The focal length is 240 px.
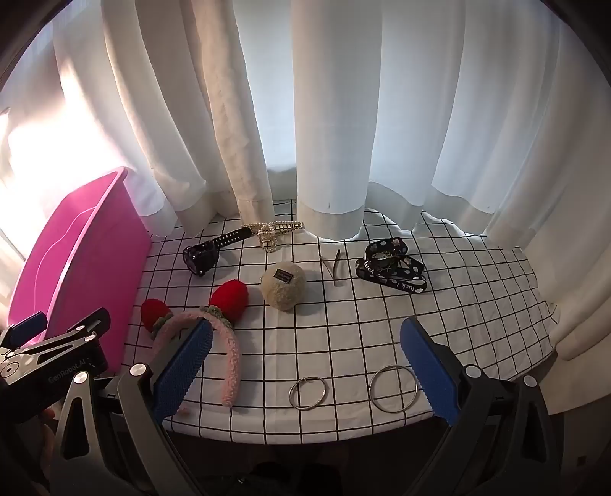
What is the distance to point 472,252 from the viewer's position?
404 mm

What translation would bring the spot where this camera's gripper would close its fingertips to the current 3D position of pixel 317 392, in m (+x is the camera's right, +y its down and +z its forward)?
(0.013, 0.144, 0.148)

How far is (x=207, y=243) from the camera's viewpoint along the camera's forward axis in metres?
0.40

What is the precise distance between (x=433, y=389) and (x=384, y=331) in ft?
0.89

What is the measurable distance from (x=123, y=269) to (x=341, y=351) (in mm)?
395

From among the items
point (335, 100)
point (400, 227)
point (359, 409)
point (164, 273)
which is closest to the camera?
point (335, 100)

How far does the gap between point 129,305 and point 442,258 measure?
597 mm

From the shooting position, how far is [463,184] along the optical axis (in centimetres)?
36.2

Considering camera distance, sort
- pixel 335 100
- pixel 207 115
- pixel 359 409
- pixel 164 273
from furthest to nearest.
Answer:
pixel 164 273 → pixel 207 115 → pixel 359 409 → pixel 335 100

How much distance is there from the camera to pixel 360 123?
10.17 inches

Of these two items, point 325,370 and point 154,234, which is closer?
point 325,370

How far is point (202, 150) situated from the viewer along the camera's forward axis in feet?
1.11

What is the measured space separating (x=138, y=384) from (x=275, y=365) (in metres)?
0.27

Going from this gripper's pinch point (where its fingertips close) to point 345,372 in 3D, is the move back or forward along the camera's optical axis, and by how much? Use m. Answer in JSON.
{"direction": "forward", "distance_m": 0.164}

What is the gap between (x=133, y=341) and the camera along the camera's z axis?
30.8 centimetres

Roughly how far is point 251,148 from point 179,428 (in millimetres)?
424

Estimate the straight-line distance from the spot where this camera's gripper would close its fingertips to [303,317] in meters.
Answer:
0.22

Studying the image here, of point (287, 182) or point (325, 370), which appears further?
point (287, 182)

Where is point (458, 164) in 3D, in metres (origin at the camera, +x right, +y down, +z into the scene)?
(0.280, -0.175, 0.341)

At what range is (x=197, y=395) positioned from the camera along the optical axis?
0.27 m

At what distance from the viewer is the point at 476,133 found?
10.98 inches

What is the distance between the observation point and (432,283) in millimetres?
369

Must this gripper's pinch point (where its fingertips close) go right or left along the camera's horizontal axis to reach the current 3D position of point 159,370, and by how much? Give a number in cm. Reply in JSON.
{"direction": "left", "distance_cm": 5.4}

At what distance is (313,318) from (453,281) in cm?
26.5

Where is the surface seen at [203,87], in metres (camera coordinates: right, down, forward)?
(-0.152, -0.251, 0.250)

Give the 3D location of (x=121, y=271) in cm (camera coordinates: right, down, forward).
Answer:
(-32.9, 2.3, 31.8)
